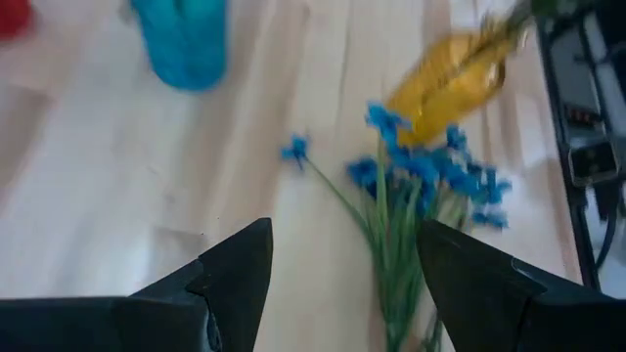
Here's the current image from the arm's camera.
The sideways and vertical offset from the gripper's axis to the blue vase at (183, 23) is 10.0 cm left and 8.1 cm up.
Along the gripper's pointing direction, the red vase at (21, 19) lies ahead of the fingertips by 16.8 cm.
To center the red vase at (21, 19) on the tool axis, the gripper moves 23.5 cm left and 8.8 cm up.
